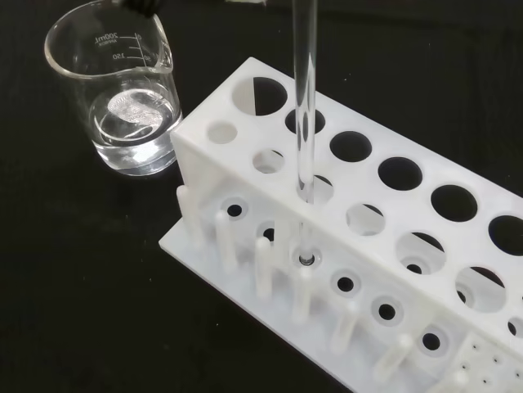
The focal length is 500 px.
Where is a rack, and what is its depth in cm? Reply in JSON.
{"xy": [368, 246], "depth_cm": 22.5}
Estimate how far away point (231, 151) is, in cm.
25.5
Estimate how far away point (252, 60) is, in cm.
28.8
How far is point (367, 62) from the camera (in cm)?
40.6
